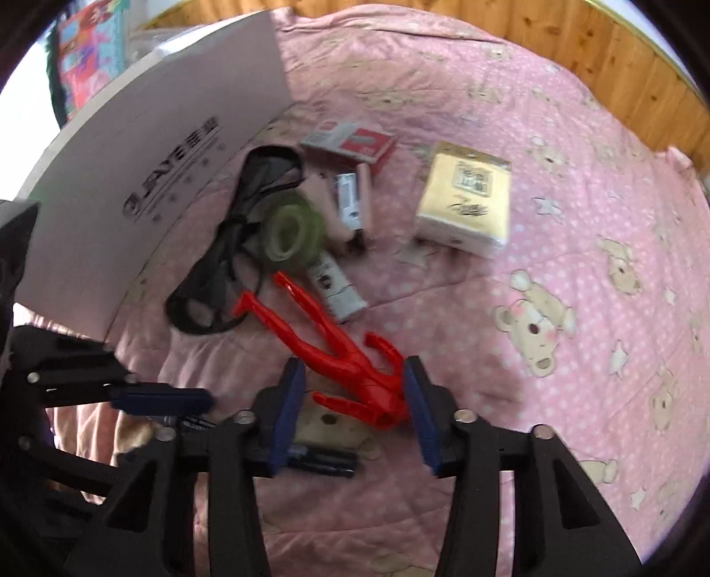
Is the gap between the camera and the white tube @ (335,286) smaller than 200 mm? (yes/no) yes
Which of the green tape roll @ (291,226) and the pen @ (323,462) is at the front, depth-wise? pen
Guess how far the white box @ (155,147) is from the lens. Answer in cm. 13.7
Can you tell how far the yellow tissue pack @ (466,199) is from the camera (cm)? 14.3
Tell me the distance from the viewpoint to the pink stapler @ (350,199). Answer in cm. 15.9
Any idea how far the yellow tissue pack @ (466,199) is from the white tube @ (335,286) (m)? 0.091
